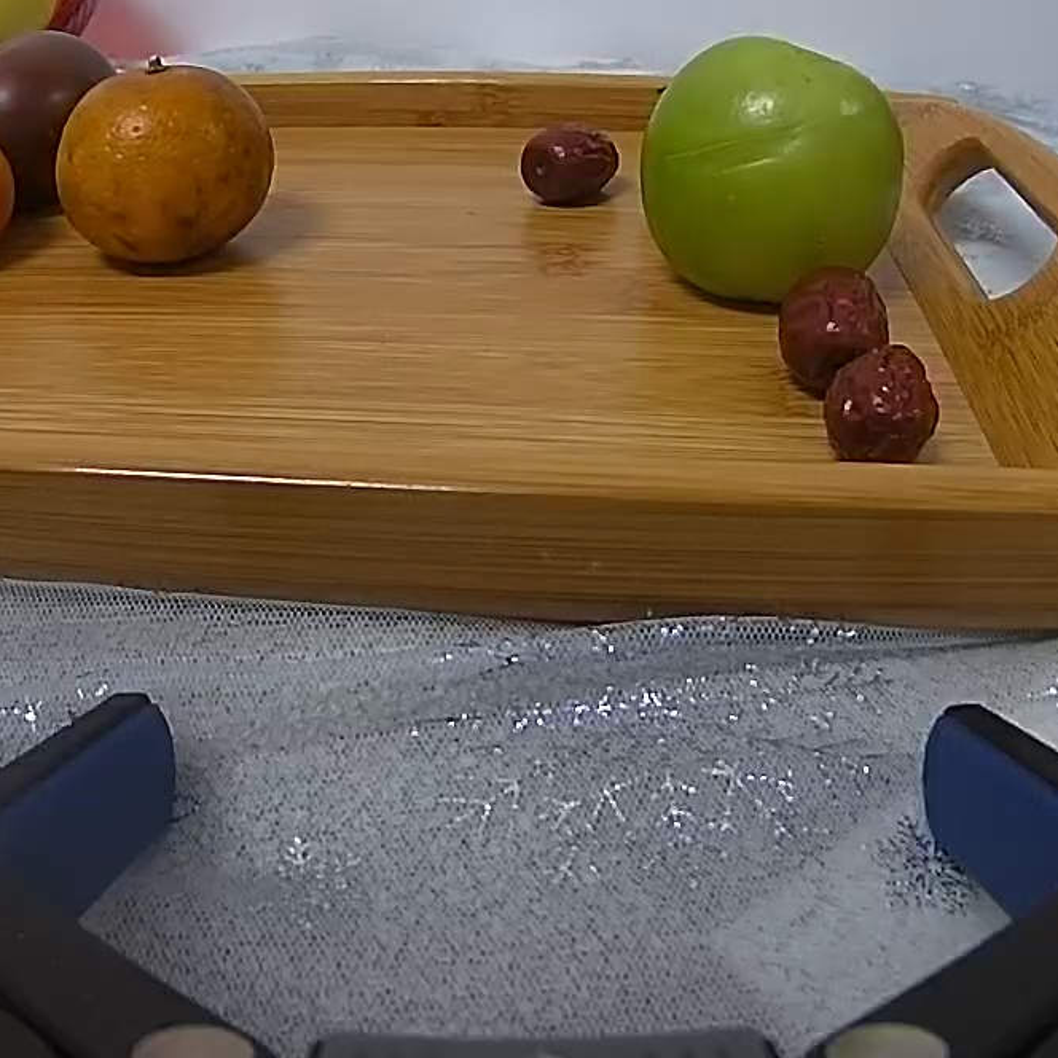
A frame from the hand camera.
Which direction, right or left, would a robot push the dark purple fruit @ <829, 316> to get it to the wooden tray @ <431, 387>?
left
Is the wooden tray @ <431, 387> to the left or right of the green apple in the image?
left
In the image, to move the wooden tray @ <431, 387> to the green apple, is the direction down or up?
up
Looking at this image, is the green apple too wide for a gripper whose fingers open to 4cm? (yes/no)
yes
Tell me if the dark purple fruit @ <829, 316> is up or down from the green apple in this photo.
down
